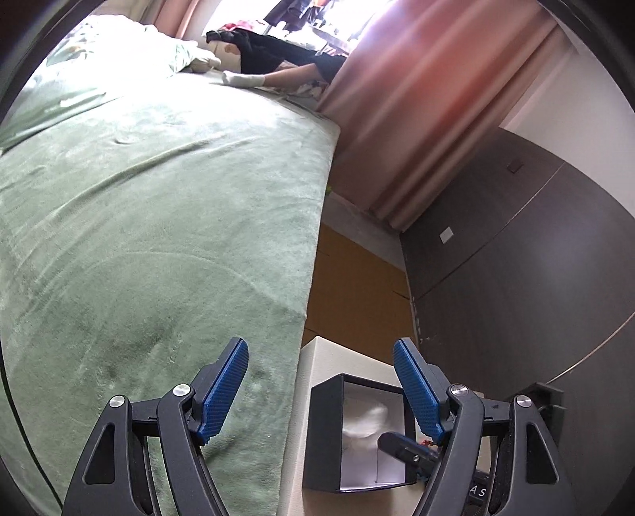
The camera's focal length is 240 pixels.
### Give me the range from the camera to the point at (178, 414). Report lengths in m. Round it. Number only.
0.06

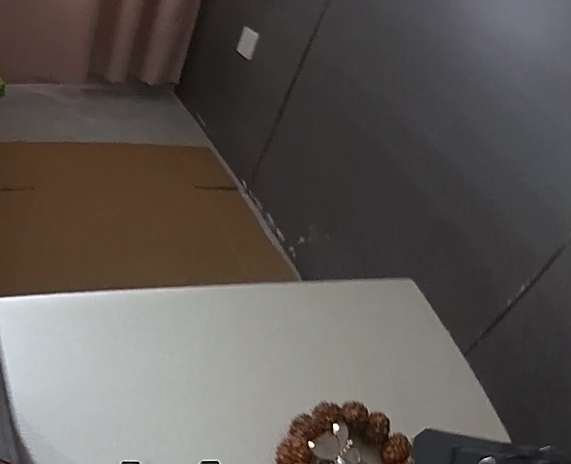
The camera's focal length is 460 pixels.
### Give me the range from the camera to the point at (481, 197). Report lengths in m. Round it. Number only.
0.72

